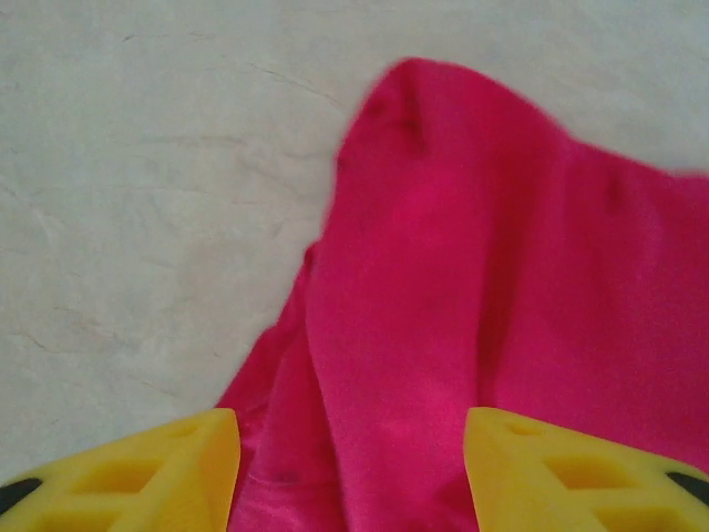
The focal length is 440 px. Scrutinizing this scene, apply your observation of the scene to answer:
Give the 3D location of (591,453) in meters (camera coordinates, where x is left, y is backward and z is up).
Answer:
(-0.040, -0.070, -0.030)

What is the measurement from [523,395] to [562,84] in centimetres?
17.0

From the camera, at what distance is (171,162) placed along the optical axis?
288 millimetres

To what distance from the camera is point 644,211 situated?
0.218m

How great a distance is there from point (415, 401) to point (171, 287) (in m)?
0.176

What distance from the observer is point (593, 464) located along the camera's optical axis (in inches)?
2.77

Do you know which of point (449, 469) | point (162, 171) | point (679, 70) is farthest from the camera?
point (162, 171)

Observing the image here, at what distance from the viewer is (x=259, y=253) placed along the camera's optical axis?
0.273 meters

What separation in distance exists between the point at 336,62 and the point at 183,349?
8.11 inches

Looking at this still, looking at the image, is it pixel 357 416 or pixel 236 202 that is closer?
pixel 357 416

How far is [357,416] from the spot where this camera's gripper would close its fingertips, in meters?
0.113

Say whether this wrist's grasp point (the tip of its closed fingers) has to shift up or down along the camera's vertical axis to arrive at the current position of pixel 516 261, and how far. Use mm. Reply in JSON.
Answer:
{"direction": "up", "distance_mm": 38}

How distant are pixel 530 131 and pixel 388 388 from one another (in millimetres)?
149

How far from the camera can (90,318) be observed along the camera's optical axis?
0.971ft

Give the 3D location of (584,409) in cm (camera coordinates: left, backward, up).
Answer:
(-11.3, -20.7, -6.8)

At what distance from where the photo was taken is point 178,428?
0.081m

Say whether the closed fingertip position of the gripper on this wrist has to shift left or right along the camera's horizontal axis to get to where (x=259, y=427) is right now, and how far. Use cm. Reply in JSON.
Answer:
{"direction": "left", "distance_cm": 5.1}

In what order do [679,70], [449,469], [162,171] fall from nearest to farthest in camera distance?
[449,469]
[679,70]
[162,171]

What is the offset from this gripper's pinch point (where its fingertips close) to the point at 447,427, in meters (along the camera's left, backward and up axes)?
(-0.045, -0.107, -0.038)

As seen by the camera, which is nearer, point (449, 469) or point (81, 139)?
point (449, 469)

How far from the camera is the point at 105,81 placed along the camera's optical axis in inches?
11.88

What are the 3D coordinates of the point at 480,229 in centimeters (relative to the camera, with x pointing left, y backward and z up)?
(-6.6, -21.8, 1.9)

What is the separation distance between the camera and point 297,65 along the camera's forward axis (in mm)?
273

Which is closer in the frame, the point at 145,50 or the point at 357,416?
the point at 357,416

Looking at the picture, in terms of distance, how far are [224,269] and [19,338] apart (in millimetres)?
166

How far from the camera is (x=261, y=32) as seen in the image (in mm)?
279

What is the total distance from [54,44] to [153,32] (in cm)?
8.0
